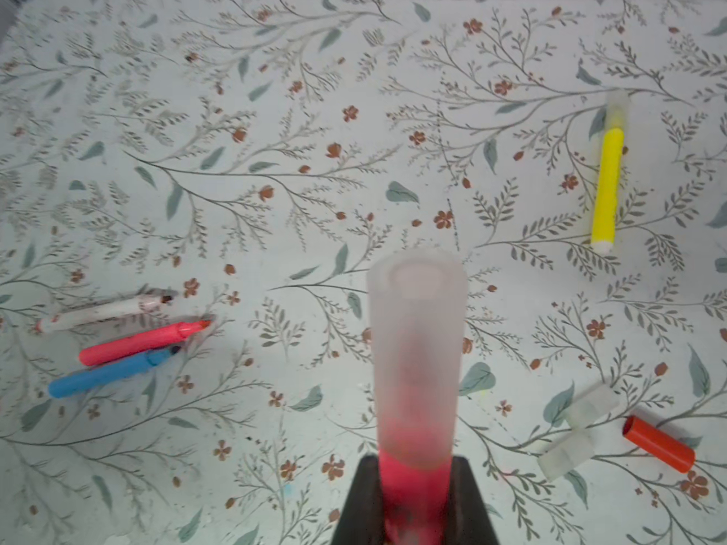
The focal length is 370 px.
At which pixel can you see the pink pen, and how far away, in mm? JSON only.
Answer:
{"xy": [413, 478], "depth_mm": 73}

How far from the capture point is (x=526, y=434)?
0.25 m

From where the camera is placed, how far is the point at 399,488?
76 mm

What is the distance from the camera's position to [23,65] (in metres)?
0.52

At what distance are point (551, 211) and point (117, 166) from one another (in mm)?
439

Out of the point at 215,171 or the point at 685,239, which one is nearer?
the point at 685,239

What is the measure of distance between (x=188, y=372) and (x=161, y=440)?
0.05m

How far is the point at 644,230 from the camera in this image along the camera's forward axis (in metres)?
0.26

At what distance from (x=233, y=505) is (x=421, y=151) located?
0.31 meters

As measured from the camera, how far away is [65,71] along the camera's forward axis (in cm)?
49.8

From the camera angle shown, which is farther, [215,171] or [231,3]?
[231,3]

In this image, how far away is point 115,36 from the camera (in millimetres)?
491

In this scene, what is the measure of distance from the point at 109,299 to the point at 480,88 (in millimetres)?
394

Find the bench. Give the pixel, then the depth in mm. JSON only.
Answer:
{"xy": [290, 118], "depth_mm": 383}

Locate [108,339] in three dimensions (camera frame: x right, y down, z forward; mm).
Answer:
(-226, 57, 373)

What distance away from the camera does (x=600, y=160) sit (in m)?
0.28

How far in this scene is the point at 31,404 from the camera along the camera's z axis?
0.38m

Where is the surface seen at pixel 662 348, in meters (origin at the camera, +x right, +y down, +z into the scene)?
(0.213, 0.050, 0.234)

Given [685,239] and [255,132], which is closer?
[685,239]
